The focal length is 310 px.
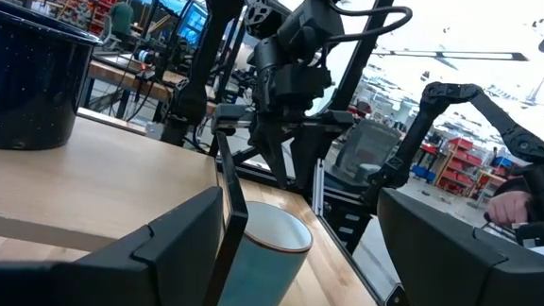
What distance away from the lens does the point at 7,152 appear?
0.215 meters

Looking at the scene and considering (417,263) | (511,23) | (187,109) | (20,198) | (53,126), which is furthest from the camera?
(511,23)

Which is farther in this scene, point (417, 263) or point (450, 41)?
point (450, 41)

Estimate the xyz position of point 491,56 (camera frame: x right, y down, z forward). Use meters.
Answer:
(2.823, -1.244, 3.814)

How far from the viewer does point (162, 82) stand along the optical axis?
1.774m

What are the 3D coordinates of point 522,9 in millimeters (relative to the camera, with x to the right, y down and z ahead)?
(2761, -1575, 3252)

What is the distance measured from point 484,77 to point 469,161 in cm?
115.6

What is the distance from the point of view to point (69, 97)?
0.775 ft

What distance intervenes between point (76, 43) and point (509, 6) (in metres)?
4.395

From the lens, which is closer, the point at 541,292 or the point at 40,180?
the point at 541,292

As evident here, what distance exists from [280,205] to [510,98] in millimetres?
4550

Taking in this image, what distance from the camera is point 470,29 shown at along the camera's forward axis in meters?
3.768

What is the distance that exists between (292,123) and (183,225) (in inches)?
12.06

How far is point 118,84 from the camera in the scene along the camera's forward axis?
1703 millimetres

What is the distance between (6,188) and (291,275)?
0.243 metres

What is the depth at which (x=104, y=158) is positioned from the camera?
266 mm

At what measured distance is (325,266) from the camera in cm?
54.1

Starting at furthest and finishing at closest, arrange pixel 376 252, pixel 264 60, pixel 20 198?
pixel 376 252
pixel 264 60
pixel 20 198

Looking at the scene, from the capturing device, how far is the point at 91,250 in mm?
175

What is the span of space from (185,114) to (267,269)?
19.59 inches

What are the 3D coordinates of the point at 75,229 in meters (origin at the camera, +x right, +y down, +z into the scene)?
(-0.110, 0.043, 0.172)

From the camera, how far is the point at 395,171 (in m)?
0.820

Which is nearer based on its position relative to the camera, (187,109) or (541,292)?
(541,292)
